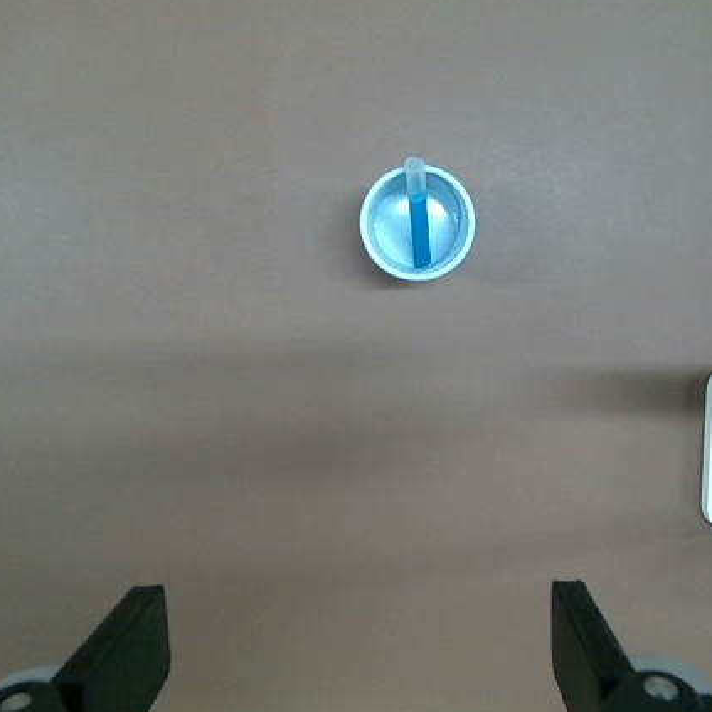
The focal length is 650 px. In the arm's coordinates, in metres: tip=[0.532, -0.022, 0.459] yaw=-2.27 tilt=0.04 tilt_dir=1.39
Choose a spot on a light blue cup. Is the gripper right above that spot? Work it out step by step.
Light blue cup: pixel (453, 194)
Where the gripper would land: (404, 352)
Offset right in the picture ≈ 0.043 m
Offset up in the picture ≈ 0.140 m
Picture right, in the arm's axes = (cos(yaw), sin(yaw)) = (cos(-2.27), sin(-2.27)) = (-0.644, -0.765)
Picture up, in the arm's axes = (-sin(yaw), cos(yaw)) = (0.765, -0.644)
Move = offset right × picture right + offset up × picture up = 0.043 × (-0.644, -0.765) + 0.140 × (0.765, -0.644) = (0.079, -0.123) m
New position = tip + move = (0.532, -0.022) + (0.079, -0.123) = (0.611, -0.145) m
Distance to move = √(0.079² + (-0.123)²) = 0.146 m
Lined up (within 0.02 m)? 0.146 ≥ 0.02, so no
